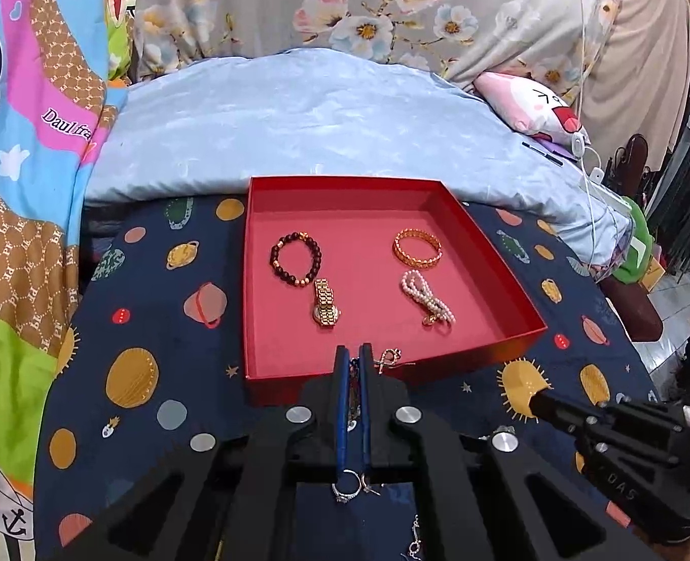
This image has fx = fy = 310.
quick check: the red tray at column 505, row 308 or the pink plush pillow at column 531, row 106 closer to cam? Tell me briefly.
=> Looks like the red tray.
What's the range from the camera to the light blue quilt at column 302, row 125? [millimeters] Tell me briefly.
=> About 484 mm from the camera.
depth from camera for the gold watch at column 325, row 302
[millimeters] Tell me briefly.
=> Estimated at 269 mm.
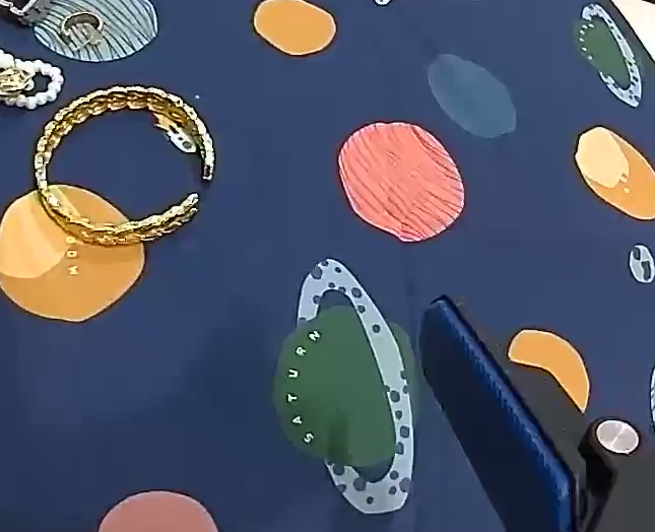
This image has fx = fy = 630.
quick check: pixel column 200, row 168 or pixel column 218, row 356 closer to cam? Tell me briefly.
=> Looks like pixel column 218, row 356.
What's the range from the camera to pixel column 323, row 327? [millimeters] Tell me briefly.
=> About 185 mm from the camera.
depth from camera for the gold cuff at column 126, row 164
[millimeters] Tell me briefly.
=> Estimated at 195 mm.
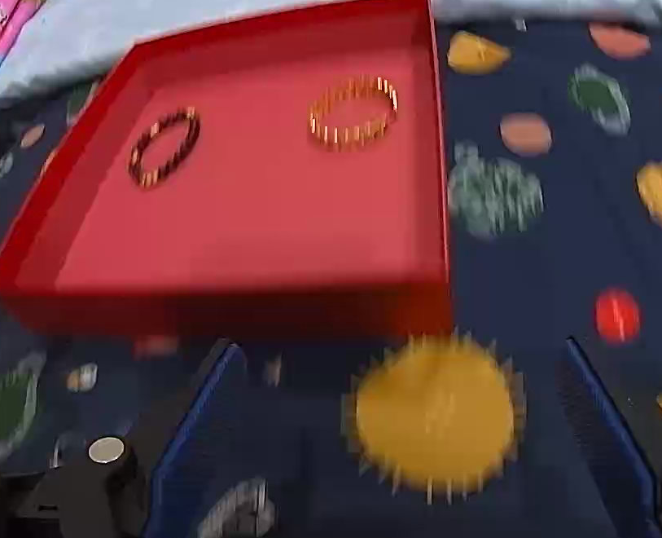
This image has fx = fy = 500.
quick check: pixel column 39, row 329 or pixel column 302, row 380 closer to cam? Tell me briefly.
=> Looks like pixel column 302, row 380.
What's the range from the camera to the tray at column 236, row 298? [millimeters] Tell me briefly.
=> About 195 mm from the camera.
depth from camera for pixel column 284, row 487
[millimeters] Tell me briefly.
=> Estimated at 190 mm.
